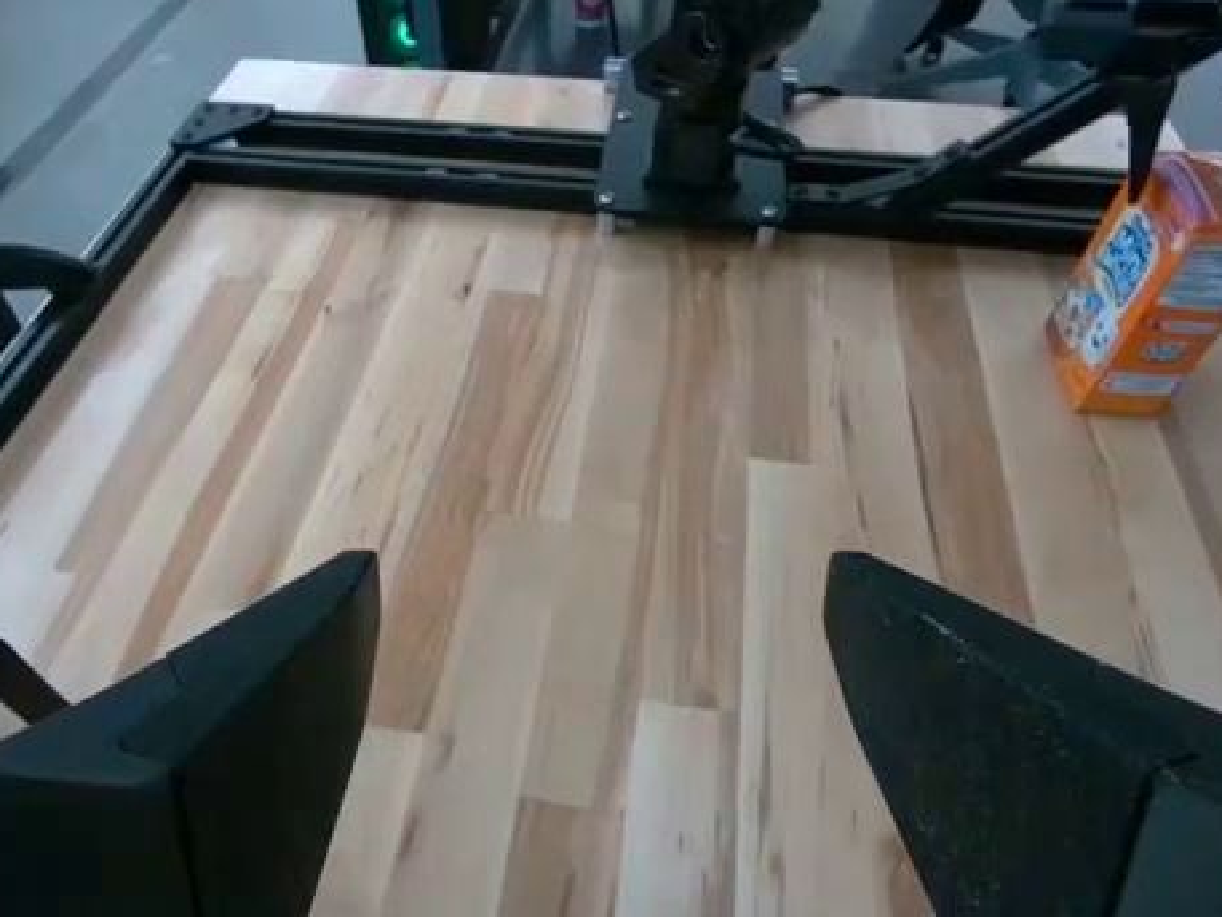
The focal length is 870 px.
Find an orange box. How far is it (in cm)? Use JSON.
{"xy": [1185, 247], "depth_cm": 39.5}
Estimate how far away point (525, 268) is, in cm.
57.1
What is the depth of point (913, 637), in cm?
8.6
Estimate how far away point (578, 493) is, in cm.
45.2
